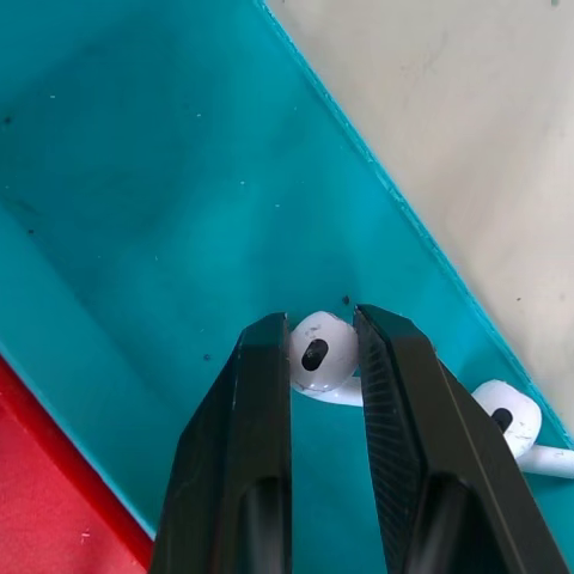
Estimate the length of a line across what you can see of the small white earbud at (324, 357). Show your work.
True span ≈ 1.9 cm
Opposite edges: (321, 312), (327, 400)
Span in pixels = √((327 − 321)² + (400 − 312)²) = 88 px
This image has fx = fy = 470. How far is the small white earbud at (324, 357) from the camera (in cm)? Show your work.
Depth = focal length × true span / span in pixels = 470 × 1.9 / 88 = 10.1 cm
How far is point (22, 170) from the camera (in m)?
0.109
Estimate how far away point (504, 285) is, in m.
0.125
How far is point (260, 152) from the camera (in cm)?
11.7
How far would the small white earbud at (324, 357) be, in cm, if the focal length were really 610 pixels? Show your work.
Depth = focal length × true span / span in pixels = 610 × 1.9 / 88 = 13.2 cm
